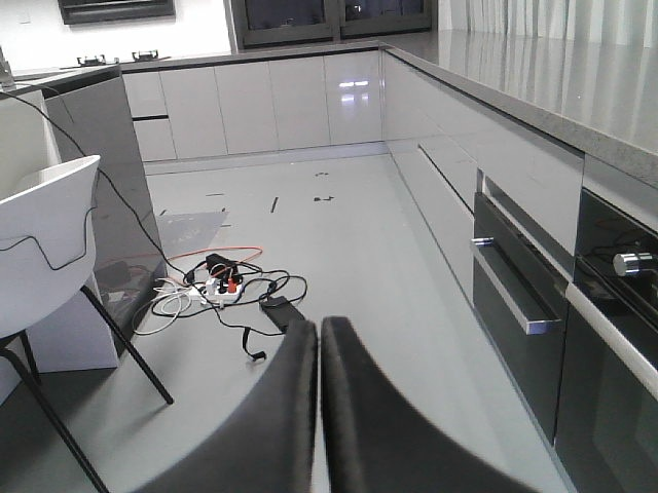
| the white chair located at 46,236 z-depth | 107.9cm |
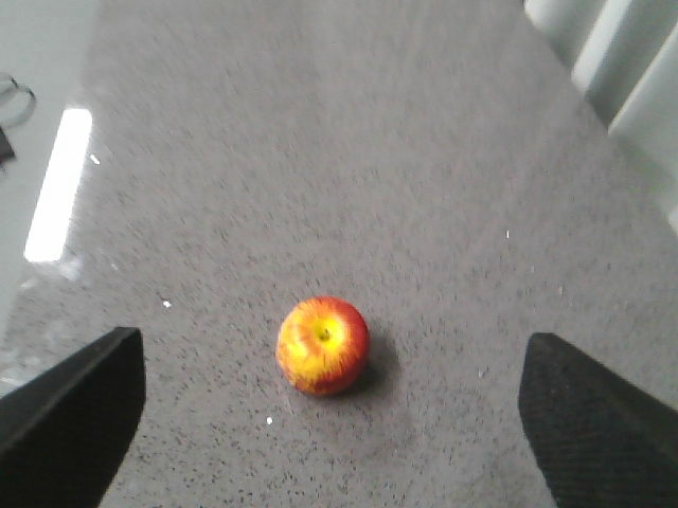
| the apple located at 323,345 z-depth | 38.5cm |
